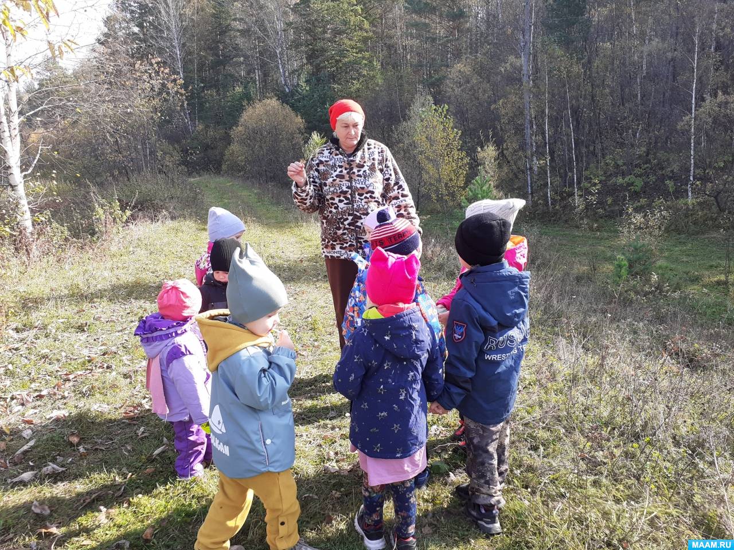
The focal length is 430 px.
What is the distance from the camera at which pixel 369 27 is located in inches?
1314

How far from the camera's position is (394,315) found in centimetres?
204

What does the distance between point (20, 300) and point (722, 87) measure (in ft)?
84.1

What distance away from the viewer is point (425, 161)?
20.6 m

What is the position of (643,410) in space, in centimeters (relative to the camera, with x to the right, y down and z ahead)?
(219, 108, 345)

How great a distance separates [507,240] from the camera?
2318 mm

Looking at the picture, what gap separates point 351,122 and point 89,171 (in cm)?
2237

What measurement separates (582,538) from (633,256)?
10618 mm

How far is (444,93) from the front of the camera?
1125 inches

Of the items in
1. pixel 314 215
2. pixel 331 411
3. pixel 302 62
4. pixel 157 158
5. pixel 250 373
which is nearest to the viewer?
pixel 250 373

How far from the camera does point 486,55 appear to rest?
2709 cm

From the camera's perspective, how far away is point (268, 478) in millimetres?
2213

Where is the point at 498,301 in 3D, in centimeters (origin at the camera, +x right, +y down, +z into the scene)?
(70, 14, 231)

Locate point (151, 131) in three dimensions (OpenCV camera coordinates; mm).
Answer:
(-10603, -7054, 21312)

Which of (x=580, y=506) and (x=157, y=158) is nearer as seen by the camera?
(x=580, y=506)

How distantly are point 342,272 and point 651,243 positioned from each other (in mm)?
14078

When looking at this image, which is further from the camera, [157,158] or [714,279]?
[157,158]

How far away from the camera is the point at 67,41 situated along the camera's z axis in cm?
371

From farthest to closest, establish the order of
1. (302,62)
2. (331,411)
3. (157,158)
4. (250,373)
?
(302,62) → (157,158) → (331,411) → (250,373)

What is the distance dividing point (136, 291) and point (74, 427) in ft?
13.1

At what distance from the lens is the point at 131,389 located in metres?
4.27

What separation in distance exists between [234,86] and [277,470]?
4040cm

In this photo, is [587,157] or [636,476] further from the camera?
[587,157]
